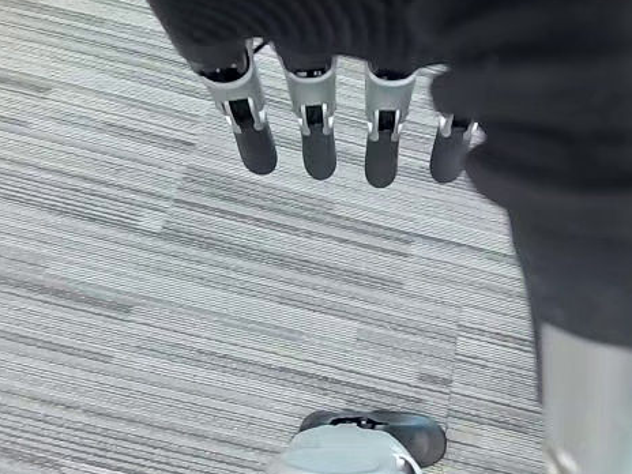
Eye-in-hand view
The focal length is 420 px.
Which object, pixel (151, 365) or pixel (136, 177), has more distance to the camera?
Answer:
Pixel (136, 177), by depth.
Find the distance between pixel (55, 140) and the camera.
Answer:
Roughly 60.2 cm from the viewpoint.
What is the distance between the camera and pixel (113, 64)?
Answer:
Roughly 64.8 cm.
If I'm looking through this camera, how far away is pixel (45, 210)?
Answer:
Around 56.8 cm.
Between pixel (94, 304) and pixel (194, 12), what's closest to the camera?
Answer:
Pixel (194, 12), I think.
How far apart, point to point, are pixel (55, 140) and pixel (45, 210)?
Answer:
10.1 cm or so.
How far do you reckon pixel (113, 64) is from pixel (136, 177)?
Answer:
18.6 cm
